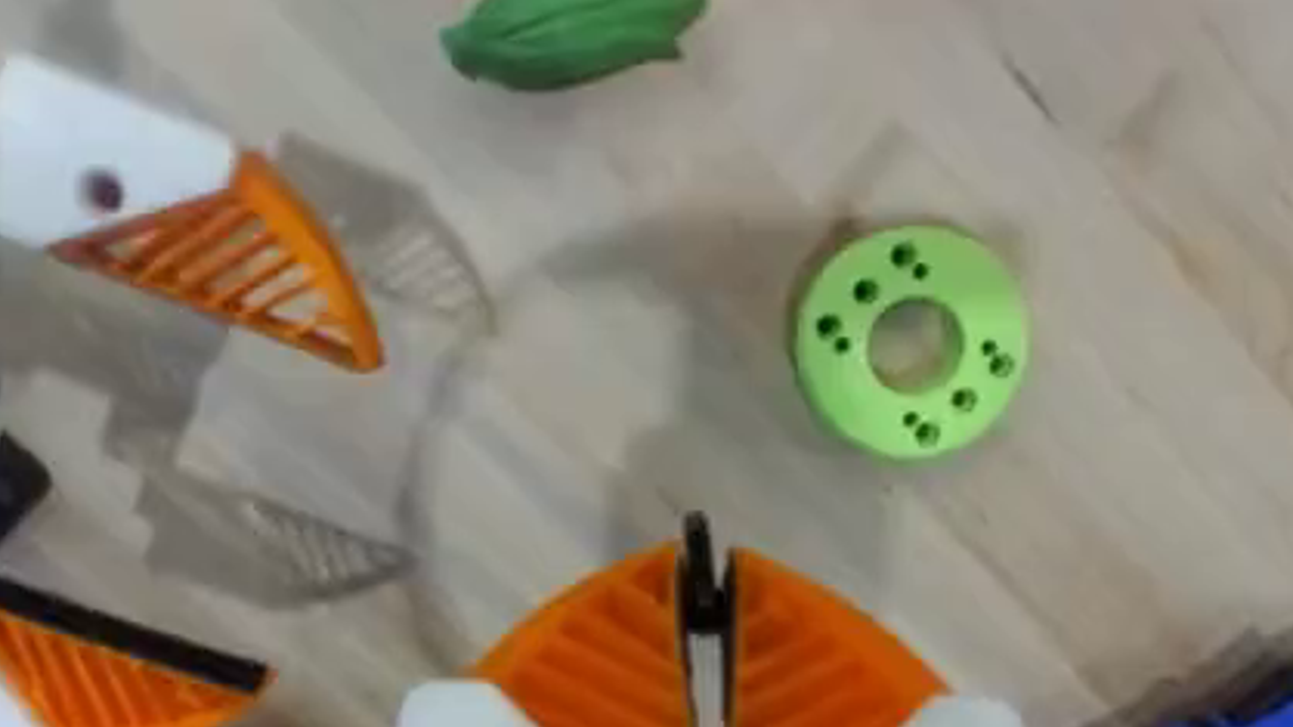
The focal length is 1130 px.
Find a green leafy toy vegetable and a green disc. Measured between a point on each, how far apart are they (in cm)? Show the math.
Green leafy toy vegetable: pixel (539, 54), depth ≈ 39.3 cm
Green disc: pixel (910, 264), depth ≈ 42.7 cm
Offset across the image ≈ 15.0 cm
Depth offset = 42.7 − 39.3 = 3.4 cm
Straight-line distance = √(offset across the image² + depth offset²) = √(15.0² + 3.4²) = 15.4 cm
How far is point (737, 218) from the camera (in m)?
0.44
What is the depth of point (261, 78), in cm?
41.9
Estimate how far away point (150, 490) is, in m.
0.45
